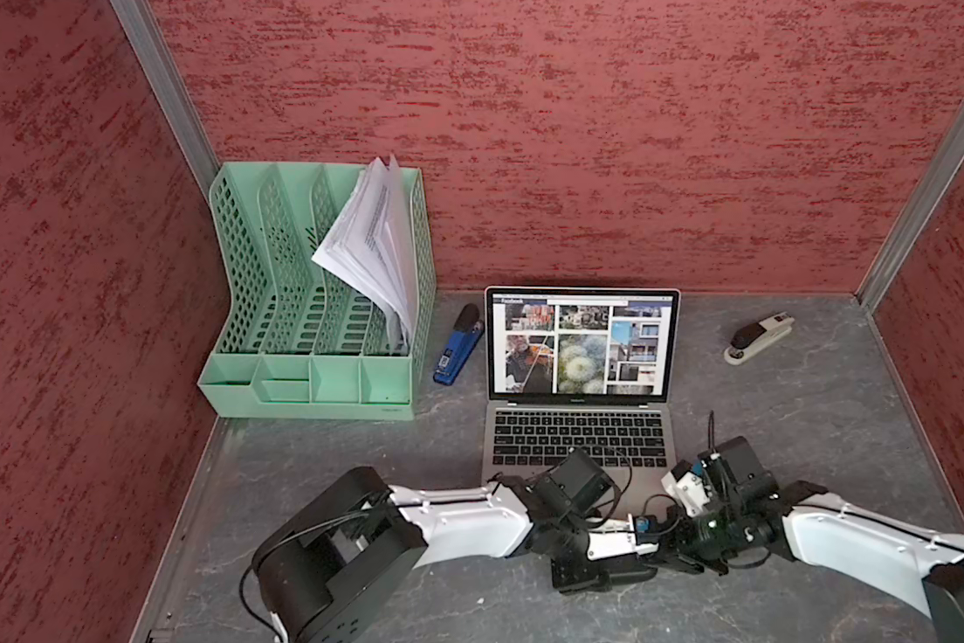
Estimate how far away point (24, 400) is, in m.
0.687
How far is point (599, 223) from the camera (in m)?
1.140
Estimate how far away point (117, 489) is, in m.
0.840
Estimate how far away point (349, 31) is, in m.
0.878
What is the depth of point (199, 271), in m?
1.048
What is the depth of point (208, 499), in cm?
98.6
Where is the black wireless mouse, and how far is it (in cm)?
(569, 574), 80.4 cm
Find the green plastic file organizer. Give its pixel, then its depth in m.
(308, 354), 1.024 m
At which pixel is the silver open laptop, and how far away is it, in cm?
(569, 369), 103.7 cm
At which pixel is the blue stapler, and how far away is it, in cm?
(467, 329), 113.1 cm
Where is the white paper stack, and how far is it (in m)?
(372, 241), 0.894 m
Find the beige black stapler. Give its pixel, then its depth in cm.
(747, 341), 110.6 cm
